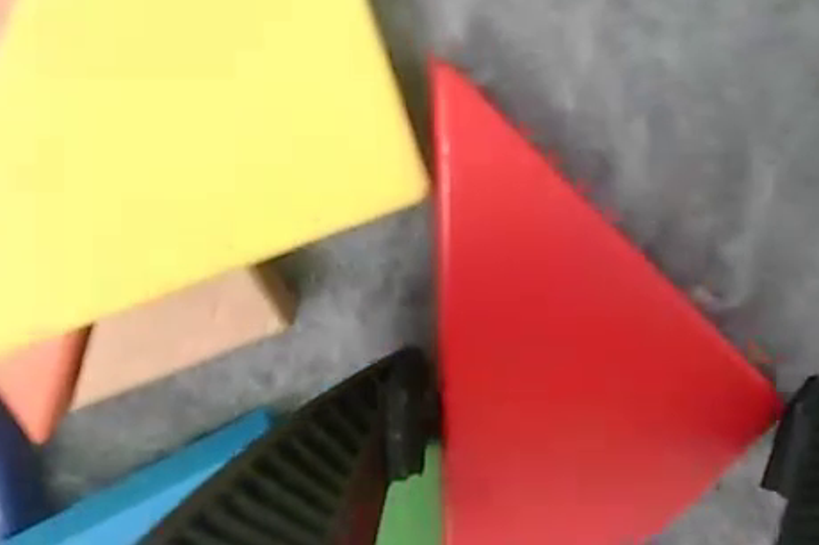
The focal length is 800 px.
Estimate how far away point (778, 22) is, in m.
0.100
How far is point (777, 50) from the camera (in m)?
0.102
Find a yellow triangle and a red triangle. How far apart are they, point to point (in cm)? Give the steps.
Yellow triangle: at (180, 123), depth ≈ 9.0 cm
Red triangle: at (552, 357), depth ≈ 10.7 cm
Offset across the image ≈ 5.2 cm
Depth offset = 10.7 − 9.0 = 1.7 cm
Total distance = √(offset across the image² + depth offset²) = √(5.2² + 1.7²) = 5.5 cm
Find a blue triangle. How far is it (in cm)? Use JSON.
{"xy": [127, 517], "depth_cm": 11.6}
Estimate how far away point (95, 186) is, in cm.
9.2
